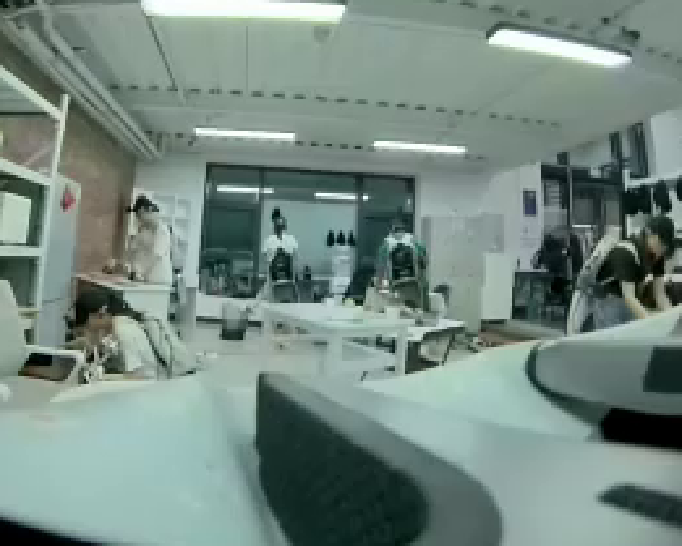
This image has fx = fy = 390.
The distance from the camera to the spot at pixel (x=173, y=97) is 3.78 m.
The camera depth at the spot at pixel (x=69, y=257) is 2.32 m.
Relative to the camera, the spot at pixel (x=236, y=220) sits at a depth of 4.62 m.
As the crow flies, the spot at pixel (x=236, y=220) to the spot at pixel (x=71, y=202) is 2.47 m.
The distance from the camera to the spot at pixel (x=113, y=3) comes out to 1.85 m.
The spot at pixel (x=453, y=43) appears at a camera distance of 2.98 m.
